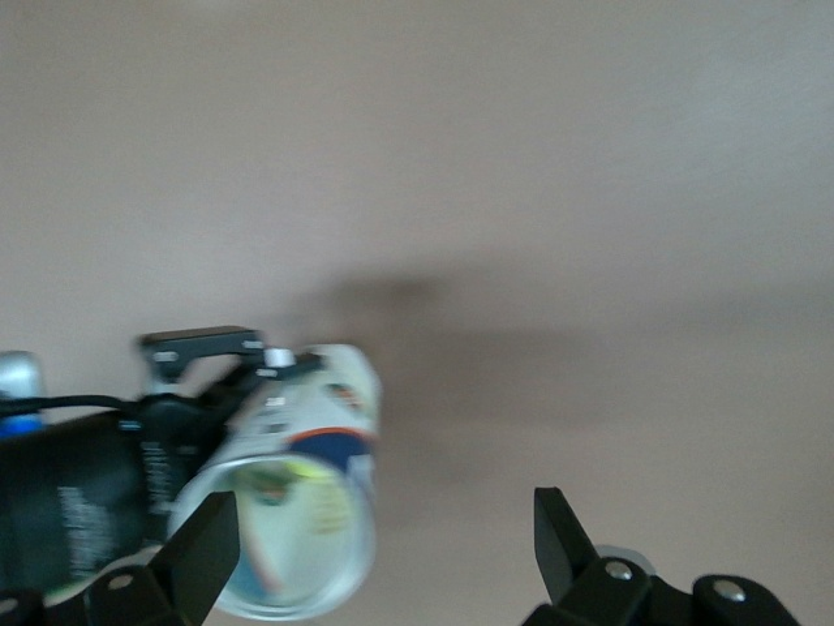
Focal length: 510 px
How far should you strafe to line up with the can near (296, 459)? A rough figure will do.
Around 4 centimeters left.
If I'm looking through this camera, how far away is the can near (296, 459)? A rough figure will do.
20 centimeters or so.
